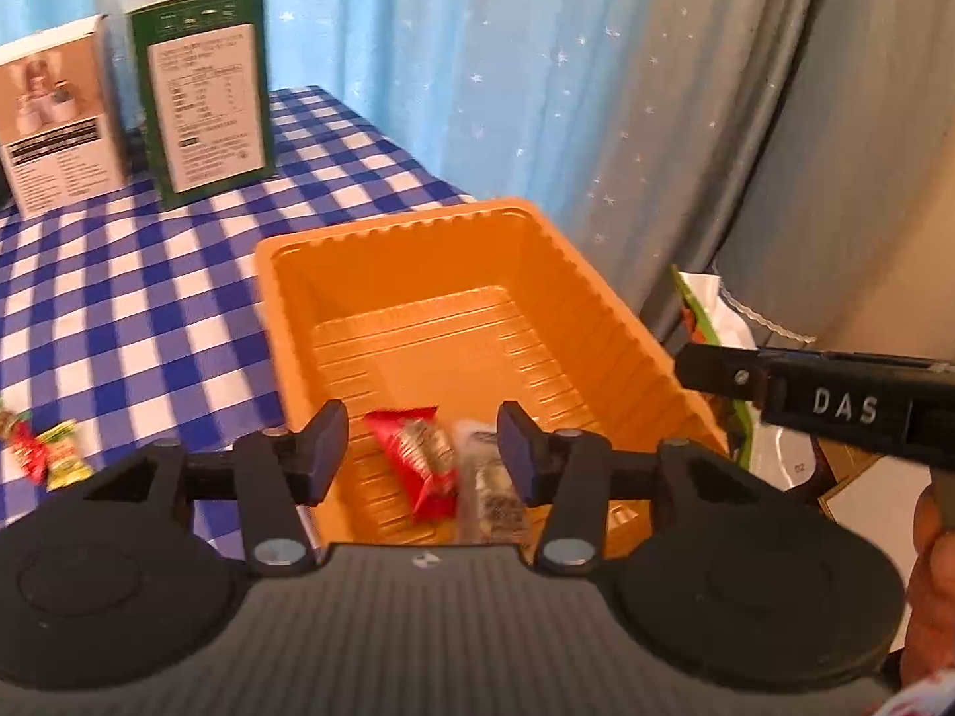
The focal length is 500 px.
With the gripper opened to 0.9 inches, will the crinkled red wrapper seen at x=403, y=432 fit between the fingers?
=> No.
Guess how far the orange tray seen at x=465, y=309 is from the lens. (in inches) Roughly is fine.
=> 15
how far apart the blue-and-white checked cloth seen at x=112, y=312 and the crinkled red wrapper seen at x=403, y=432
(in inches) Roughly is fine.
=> 10
